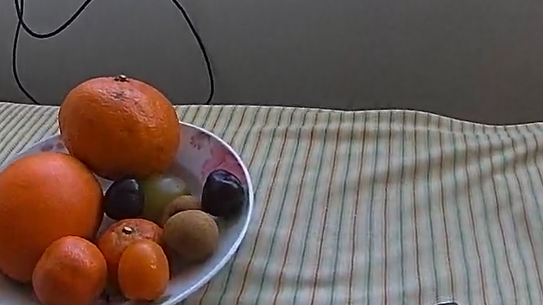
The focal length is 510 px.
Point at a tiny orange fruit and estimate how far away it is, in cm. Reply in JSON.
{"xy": [145, 270], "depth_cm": 22.5}
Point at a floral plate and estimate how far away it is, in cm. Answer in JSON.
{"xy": [200, 155], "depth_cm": 31.9}
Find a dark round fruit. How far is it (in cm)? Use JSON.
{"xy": [223, 192], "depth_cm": 26.3}
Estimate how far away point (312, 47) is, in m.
0.551
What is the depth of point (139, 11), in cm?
57.7
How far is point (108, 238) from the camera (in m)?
0.252
